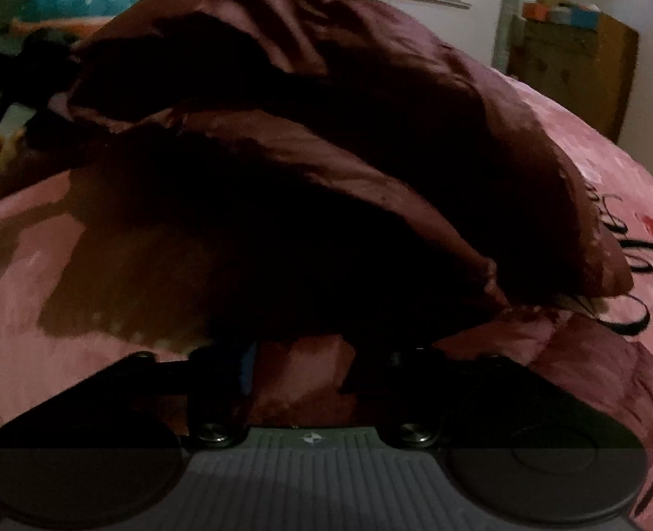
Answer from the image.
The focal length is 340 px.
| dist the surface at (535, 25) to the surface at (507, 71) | 0.45 m |
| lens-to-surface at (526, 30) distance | 1.44 m |
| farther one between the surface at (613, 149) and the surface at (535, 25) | The surface at (535, 25) |
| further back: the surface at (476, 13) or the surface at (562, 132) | The surface at (476, 13) |
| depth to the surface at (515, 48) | 1.63 m |
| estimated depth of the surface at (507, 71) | 1.78 m |
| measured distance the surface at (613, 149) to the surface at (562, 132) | 0.09 m |
